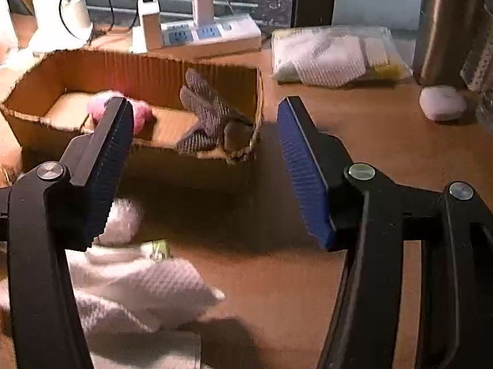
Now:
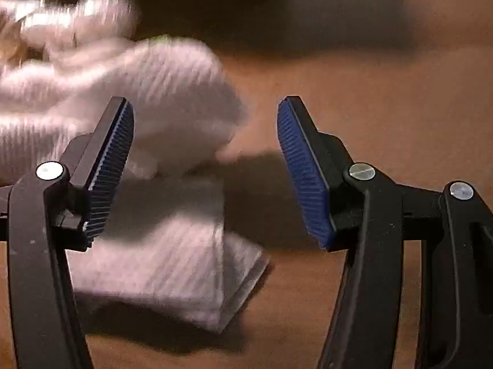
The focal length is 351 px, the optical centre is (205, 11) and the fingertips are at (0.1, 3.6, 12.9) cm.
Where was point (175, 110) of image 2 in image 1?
[175, 300]
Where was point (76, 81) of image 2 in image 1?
[104, 271]
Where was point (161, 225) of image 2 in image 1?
[161, 358]
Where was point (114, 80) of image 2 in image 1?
[135, 278]
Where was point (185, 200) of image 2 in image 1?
[176, 344]
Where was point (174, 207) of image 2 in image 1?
[169, 348]
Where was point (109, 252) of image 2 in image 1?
out of view
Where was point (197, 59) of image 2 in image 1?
[190, 273]
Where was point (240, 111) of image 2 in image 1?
[215, 300]
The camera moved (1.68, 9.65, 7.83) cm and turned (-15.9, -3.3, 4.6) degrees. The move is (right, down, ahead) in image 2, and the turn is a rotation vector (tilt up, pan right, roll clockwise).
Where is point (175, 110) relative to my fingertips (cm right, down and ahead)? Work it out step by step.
Same point in image 1: (175, 300)
Lens distortion: too large to triangulate
Depth by eye ≈ 14.2 cm
Right of the camera = (x − centre x) × depth ÷ focal length = (175 − 205) × 14.2 ÷ 351 = -1.2 cm
Down from the camera = (y − centre y) × depth ÷ focal length = (110 − 11) × 14.2 ÷ 351 = 4.0 cm
Offset = (right, down, depth) − fingertips = (-1.2, 4.0, 14.2) − (0.1, 3.6, 12.9) = (-1.3, 0.4, 1.3) cm
Between the fingers? maybe
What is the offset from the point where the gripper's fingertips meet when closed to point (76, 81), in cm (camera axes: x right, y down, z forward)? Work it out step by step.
Same point in image 1: (104, 271)
Lens distortion: too large to triangulate
Depth by eye ≈ 15.6 cm
Right of the camera ≈ -6.1 cm
Down from the camera ≈ 3.3 cm
Offset = (right, down, depth) − fingertips = (-6.1, 3.3, 15.6) − (0.1, 3.6, 12.9) = (-6.2, -0.3, 2.7) cm
Between the fingers? no
